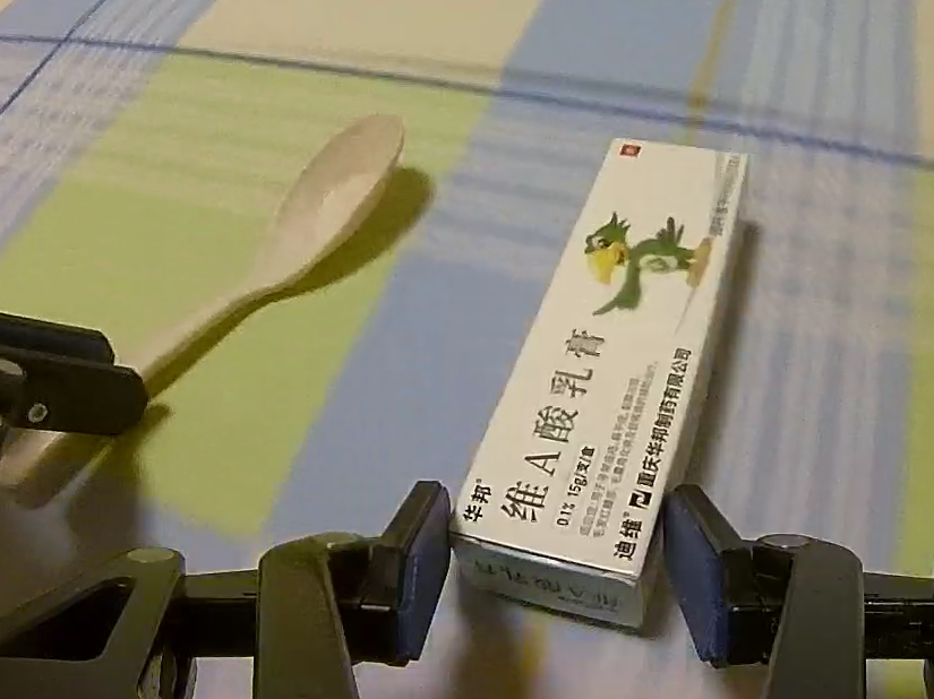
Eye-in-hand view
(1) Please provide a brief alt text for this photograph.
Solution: Gripper near medicine box and wooden spoon
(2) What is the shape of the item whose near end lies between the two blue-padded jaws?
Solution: An elongated rectangular block
(3) Quick question, how long is the white medicine box seen at column 617, row 356?
Solution: 109 mm.
(4) Let me know the depth of the spoon seen at column 305, row 243.
Solution: 244 mm.
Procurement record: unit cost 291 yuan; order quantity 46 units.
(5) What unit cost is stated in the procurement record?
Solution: The stated unit cost is 291 yuan.
(6) What's the white medicine box seen at column 617, row 356's width?
Solution: 36 mm.
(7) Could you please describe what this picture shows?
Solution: The picture shows a white medicine box with Chinese text and a green cartoon bird, positioned between the jaws of a gripper, beside a wooden spoon on a checked cloth in blue, green and cream.
